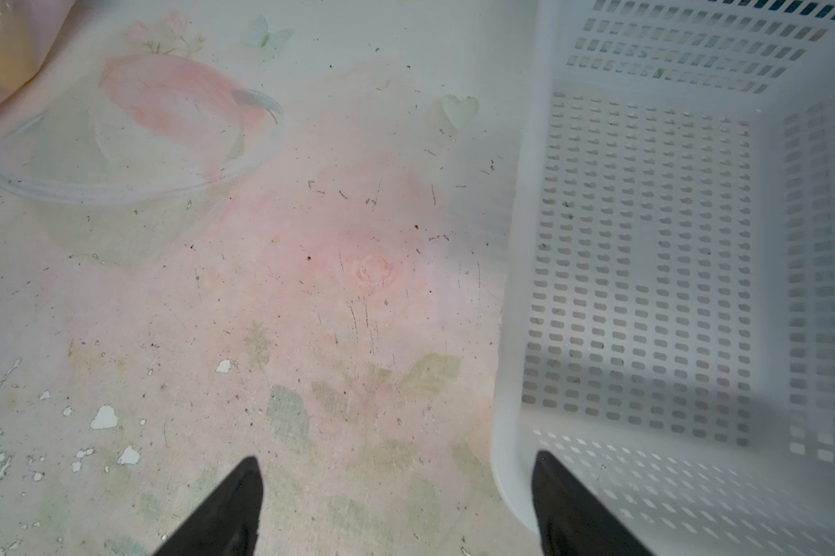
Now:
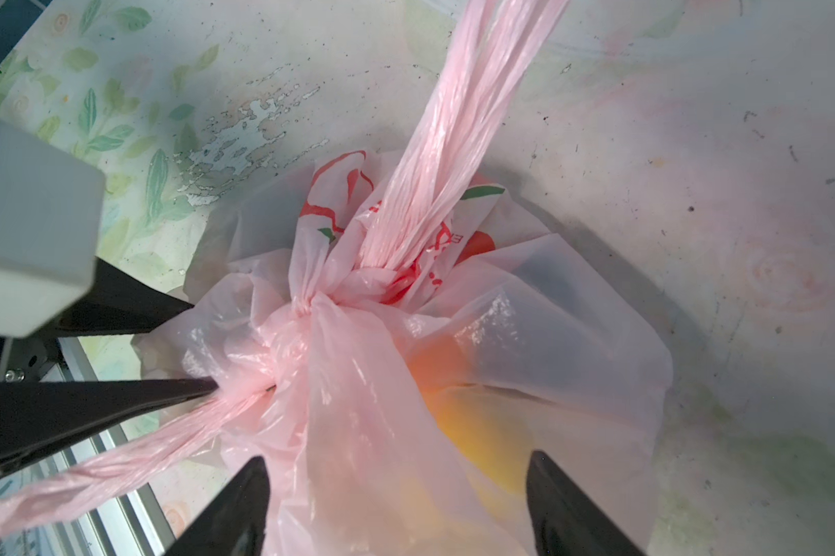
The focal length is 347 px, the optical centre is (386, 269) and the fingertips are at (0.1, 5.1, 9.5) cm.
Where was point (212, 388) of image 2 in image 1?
out of view
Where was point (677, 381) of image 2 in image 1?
[354, 371]
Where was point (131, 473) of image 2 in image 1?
out of view
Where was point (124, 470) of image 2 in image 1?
out of view
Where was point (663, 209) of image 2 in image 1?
[294, 267]
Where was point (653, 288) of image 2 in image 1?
[313, 321]
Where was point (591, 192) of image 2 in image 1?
[247, 281]
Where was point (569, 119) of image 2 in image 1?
[208, 239]
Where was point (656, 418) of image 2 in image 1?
[356, 403]
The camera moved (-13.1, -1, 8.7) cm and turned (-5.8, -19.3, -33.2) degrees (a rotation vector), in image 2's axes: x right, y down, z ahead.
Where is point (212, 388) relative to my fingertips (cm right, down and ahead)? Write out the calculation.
Match in image 1: out of view, so can't triangulate
Depth by eye ≈ 16.6 cm
Right of the camera ≈ -8.4 cm
Down from the camera ≈ 5.3 cm
Offset = (right, down, depth) - fingertips = (-8.4, 5.3, 16.6) - (0.1, 5.1, 9.5) = (-8.5, 0.2, 7.1) cm
Would the fingertips close on that exact spot? no
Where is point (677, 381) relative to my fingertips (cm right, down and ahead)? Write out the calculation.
Match in image 1: (354, 371)
Lens distortion: small
Corrected for the turn = (354, 371) rotated by (5.8, 19.3, 33.2) degrees = (425, 335)
Disparity in x = 425 - 677 = -252 px
Pixels from centre = 425 - 386 = 39 px
Depth = (focal length × move right - pixels from centre × move ahead) / disparity = (347 × (-13.1) - 39 × 8.7) / (-252) = (-4545.7 - 339.3) / (-252) = -4885 / (-252) = 19.4 cm
Right of the camera ≈ 16.3 cm
Down from the camera ≈ 5.8 cm
Offset = (right, down, depth) - fingertips = (16.3, 5.8, 19.4) - (0.1, 5.1, 9.5) = (16.2, 0.7, 9.9) cm
Would the fingertips close on that exact spot? no
